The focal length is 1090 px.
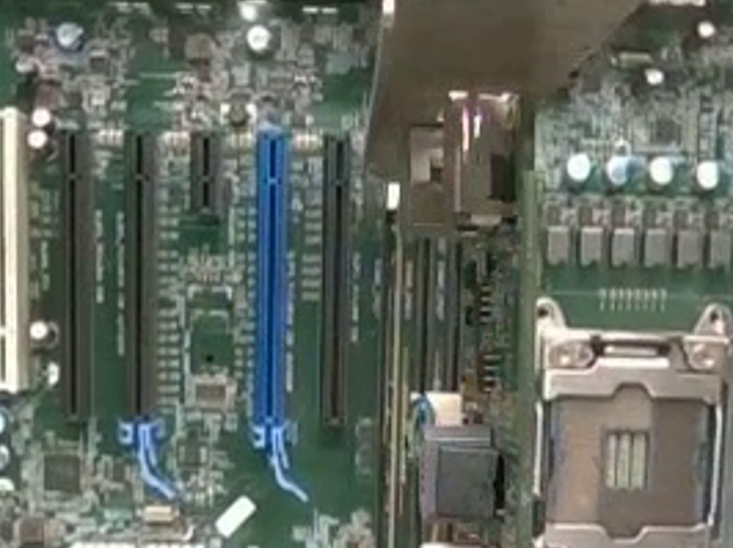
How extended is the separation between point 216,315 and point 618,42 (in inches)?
6.04

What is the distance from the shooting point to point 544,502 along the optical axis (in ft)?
1.14

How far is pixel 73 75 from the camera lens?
13.72 inches

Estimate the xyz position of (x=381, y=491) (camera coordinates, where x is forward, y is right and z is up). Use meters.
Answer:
(0.345, 0.005, -0.070)

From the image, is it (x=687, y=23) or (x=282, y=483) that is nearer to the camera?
(x=282, y=483)

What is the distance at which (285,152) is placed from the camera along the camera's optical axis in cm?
34.6

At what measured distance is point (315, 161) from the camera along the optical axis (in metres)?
0.35

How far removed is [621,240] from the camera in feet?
1.14

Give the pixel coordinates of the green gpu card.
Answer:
(436,466)

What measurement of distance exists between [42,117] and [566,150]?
0.536 feet

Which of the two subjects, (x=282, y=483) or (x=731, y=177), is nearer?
(x=282, y=483)

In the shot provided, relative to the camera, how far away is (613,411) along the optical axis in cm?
34.8

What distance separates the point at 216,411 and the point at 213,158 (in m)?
0.08

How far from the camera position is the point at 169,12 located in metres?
0.35

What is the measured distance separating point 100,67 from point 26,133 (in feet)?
0.10

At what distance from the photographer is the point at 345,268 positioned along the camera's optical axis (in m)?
0.34

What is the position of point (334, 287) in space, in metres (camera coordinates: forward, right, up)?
(0.343, -0.010, -0.005)
